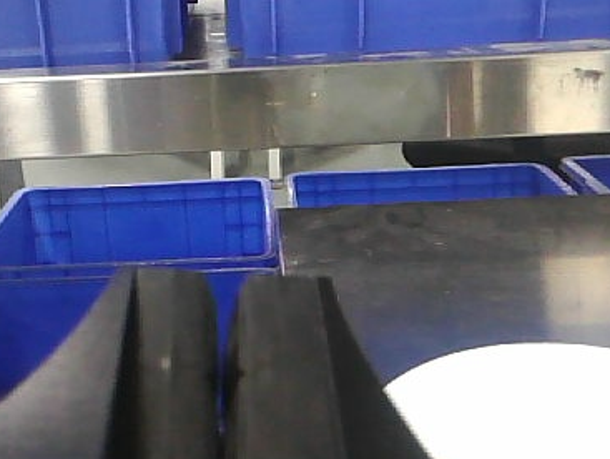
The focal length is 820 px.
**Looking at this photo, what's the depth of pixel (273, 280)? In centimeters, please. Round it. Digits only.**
11

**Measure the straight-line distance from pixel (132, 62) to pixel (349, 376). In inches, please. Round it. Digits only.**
21

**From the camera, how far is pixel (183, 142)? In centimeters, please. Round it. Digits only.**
58

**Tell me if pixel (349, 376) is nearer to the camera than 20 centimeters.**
yep

